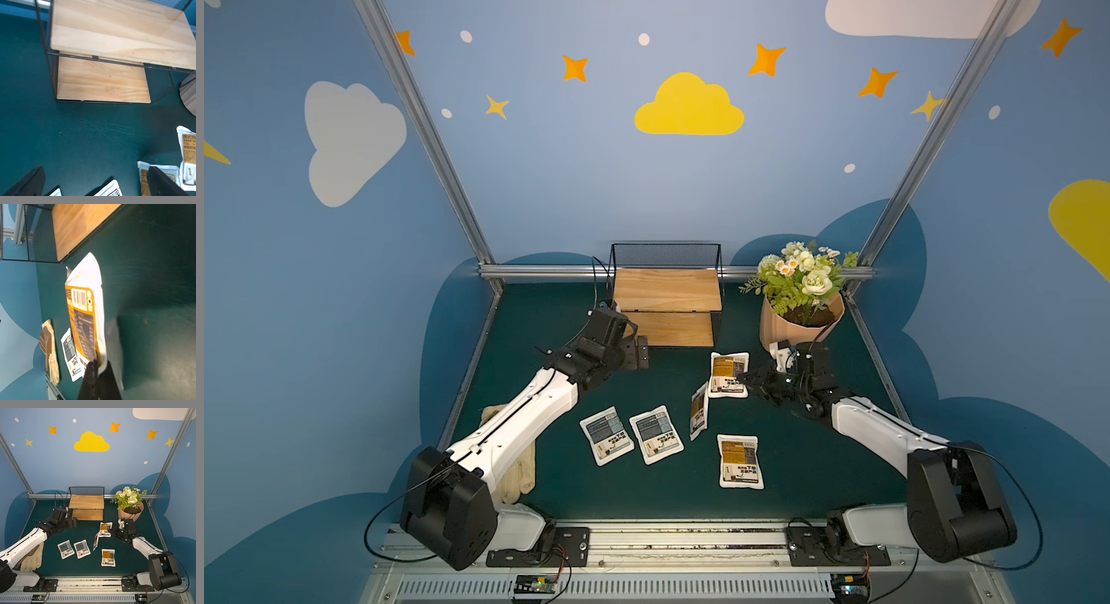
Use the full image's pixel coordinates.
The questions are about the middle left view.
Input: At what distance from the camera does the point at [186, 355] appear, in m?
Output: About 0.156 m from the camera.
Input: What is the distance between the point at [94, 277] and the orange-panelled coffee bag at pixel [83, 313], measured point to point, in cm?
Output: Straight line: 2.5 cm.
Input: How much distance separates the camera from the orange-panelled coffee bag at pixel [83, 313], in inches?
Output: Looks like 3.6 in.
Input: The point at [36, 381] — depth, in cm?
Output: Roughly 76.4 cm.
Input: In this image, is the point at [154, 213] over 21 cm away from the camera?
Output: nope
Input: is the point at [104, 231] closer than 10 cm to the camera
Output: nope
